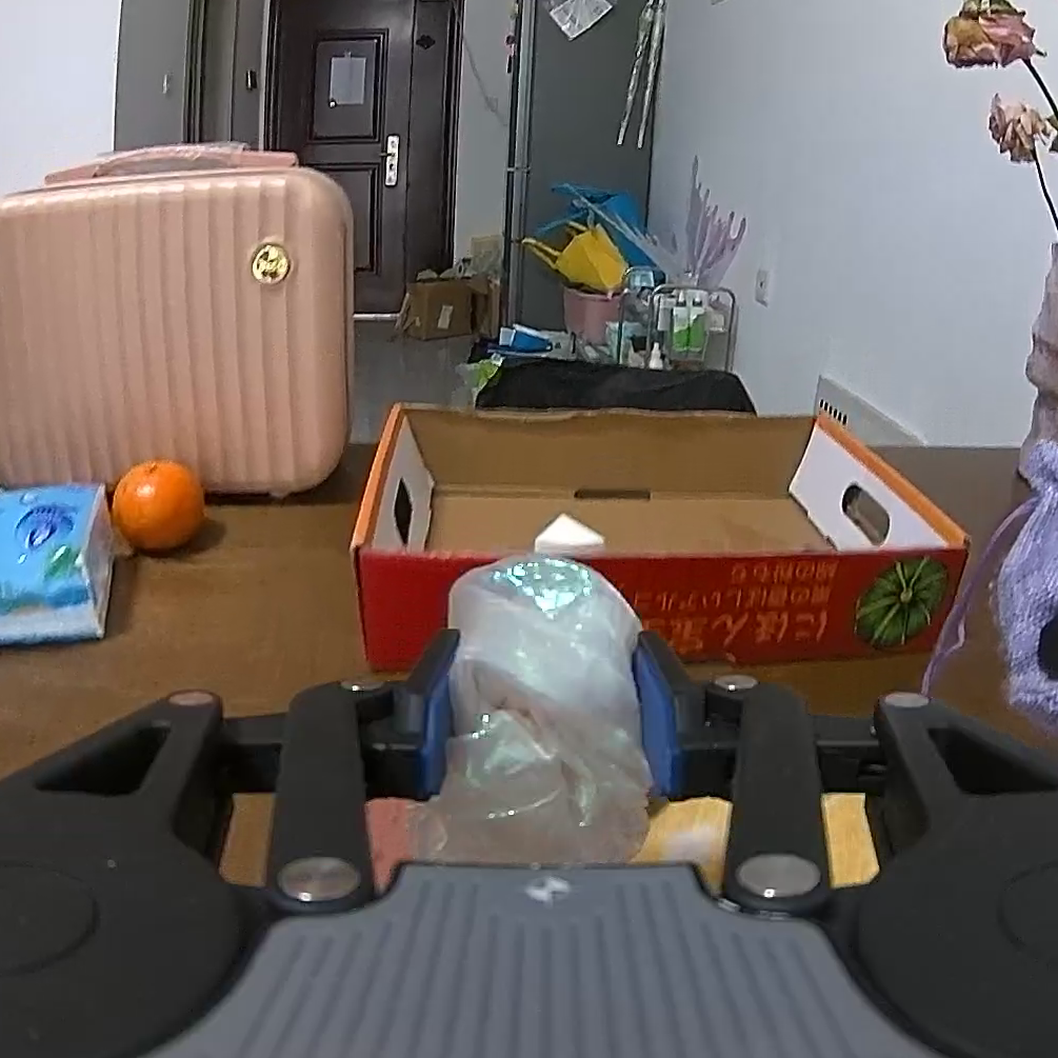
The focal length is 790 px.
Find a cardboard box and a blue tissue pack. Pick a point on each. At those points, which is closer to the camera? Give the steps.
Cardboard box: pixel (438, 306), depth ≈ 429.5 cm
Blue tissue pack: pixel (5, 569), depth ≈ 35.0 cm
Compare the depths: 35.0 < 429.5
Closer: blue tissue pack
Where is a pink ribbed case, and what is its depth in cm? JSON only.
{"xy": [163, 302], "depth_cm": 48.7}
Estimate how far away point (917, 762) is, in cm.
8.0
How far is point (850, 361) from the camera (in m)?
1.561
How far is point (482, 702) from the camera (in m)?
0.125
